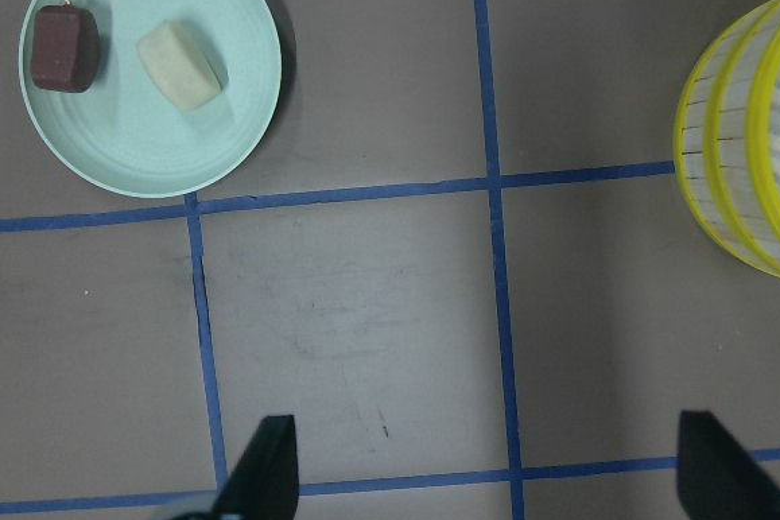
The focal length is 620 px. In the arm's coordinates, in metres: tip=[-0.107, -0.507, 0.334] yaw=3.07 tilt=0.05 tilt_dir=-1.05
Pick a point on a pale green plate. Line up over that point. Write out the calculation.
Pale green plate: pixel (117, 134)
Where the gripper would land: (462, 249)
Offset right in the picture ≈ -0.271 m
Offset up in the picture ≈ 0.094 m
Picture right, in the arm's axes = (cos(yaw), sin(yaw)) = (cos(3.07), sin(3.07)) = (-0.997, 0.072)
Picture up, in the arm's axes = (-sin(yaw), cos(yaw)) = (-0.072, -0.997)
Move = offset right × picture right + offset up × picture up = -0.271 × (-0.997, 0.072) + 0.094 × (-0.072, -0.997) = (0.263, -0.113) m
Goal = tip + move = (-0.107, -0.507) + (0.263, -0.113) = (0.156, -0.620) m
Length of the move = √(0.263² + (-0.113)²) = 0.286 m
Lined up already (within 0.02 m)? 0.286 ≥ 0.02, so no
